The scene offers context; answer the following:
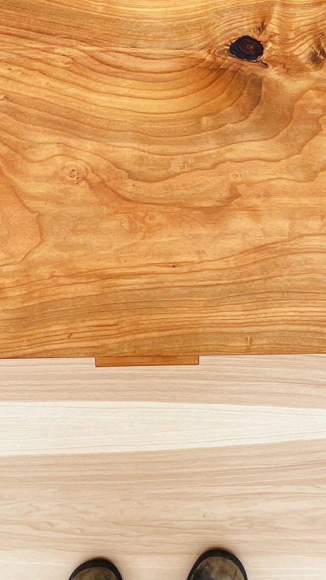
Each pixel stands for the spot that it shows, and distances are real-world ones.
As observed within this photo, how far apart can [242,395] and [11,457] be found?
16.9 inches

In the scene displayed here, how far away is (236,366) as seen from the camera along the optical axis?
1107 mm

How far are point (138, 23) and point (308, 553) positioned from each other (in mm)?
979

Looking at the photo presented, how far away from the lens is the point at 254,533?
3.80 ft

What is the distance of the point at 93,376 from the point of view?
1.10 meters

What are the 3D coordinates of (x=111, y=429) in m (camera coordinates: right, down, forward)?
(-0.09, 0.24, 1.11)

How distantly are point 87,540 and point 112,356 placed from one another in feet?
1.94

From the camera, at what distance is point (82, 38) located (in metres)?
0.62

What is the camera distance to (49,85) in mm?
630

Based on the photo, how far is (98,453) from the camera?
1.11 metres

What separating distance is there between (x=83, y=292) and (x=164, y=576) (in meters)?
0.71

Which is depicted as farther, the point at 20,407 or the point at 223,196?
the point at 20,407

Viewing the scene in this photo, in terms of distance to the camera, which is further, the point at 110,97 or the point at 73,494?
the point at 73,494

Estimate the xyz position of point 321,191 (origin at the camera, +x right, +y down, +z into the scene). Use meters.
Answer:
(0.18, -0.11, 0.66)

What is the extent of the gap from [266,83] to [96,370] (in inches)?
25.2

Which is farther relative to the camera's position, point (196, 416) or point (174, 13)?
point (196, 416)

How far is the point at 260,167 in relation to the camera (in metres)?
0.66

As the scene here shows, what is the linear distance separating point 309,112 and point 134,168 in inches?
8.3

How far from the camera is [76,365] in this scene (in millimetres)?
1095

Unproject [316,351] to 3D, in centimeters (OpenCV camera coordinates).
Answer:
(17, 6, 69)

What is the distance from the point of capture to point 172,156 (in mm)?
650
